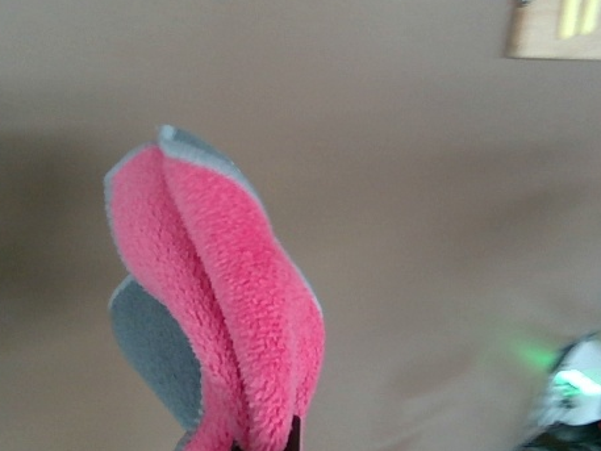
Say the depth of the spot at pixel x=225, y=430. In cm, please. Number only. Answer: 13.7
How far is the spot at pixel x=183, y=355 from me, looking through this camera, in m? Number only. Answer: 0.190
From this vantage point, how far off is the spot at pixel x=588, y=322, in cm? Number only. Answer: 117.3
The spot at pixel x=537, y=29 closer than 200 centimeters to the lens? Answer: yep
